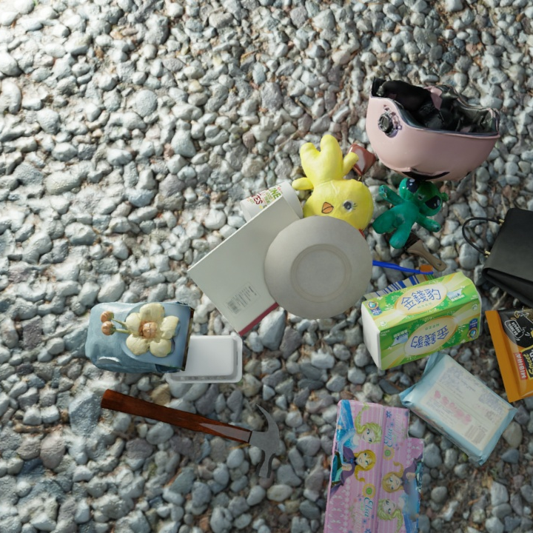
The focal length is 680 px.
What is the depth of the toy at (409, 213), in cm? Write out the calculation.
Opposite edges: (371, 225), (441, 225)
Physical span ≈ 12.4 cm
Span in pixels = 441 - 371 = 70 px
Depth = focal length × physical span / span in pixels = 680 × 12.4 / 70 = 120.5 cm
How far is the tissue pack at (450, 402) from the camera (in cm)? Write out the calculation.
Opposite edges: (422, 375), (500, 438)
Physical span ≈ 17.1 cm
Span in pixels = √((500 - 422)² + (438 - 375)²) = 100 px
Depth = focal length × physical span / span in pixels = 680 × 17.1 / 100 = 116.3 cm
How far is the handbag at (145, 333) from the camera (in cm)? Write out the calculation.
Opposite edges: (86, 339), (189, 339)
Physical span ≈ 16.5 cm
Span in pixels = 189 - 86 = 103 px
Depth = focal length × physical span / span in pixels = 680 × 16.5 / 103 = 108.9 cm
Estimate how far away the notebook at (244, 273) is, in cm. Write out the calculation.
Opposite edges: (203, 293), (298, 214)
Physical span ≈ 21.3 cm
Span in pixels = √((298 - 203)² + (293 - 214)²) = 124 px
Depth = focal length × physical span / span in pixels = 680 × 21.3 / 124 = 116.8 cm
